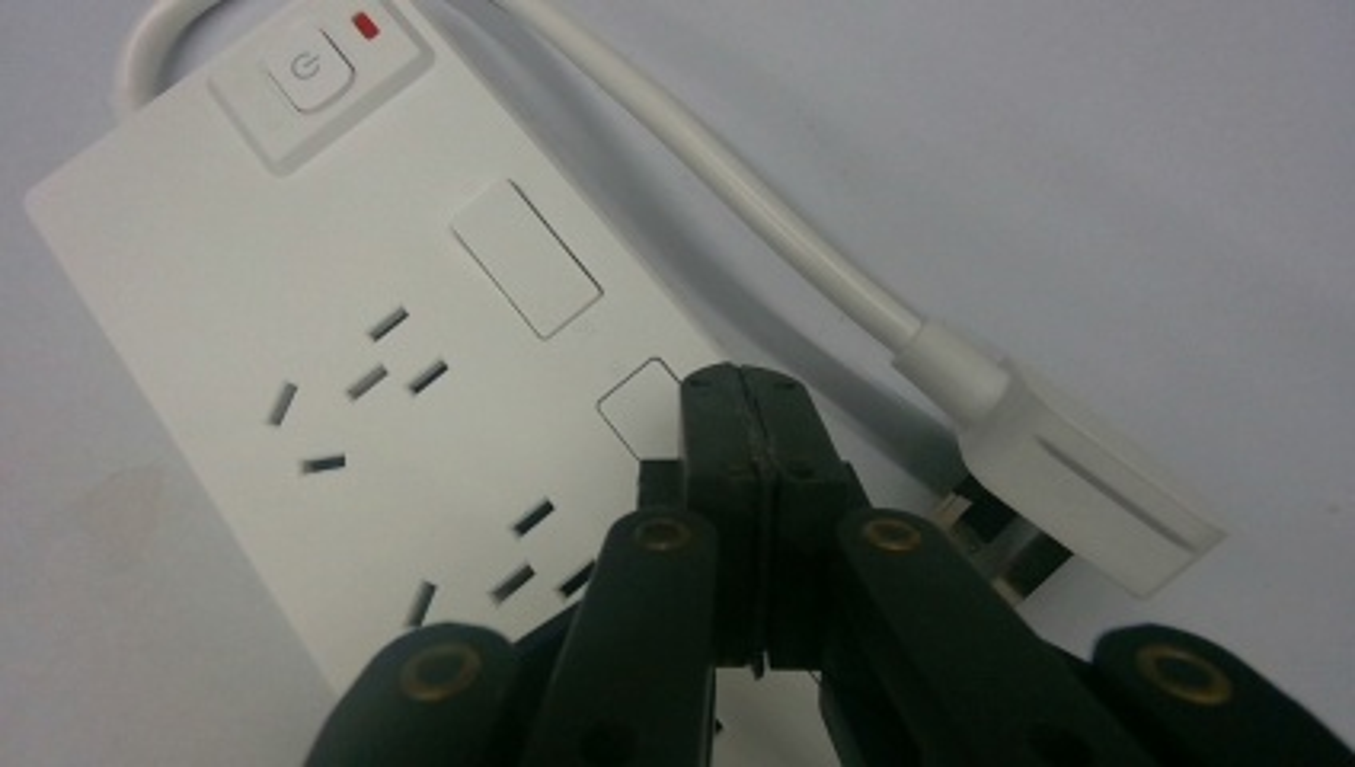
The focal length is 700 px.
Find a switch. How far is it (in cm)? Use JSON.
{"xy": [308, 65], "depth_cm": 13.0}
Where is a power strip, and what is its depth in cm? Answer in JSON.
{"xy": [407, 343], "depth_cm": 12.0}
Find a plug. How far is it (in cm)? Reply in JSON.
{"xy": [1046, 455], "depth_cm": 9.9}
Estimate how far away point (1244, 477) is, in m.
0.13
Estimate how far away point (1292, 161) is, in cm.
14.0
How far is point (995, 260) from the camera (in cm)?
14.0
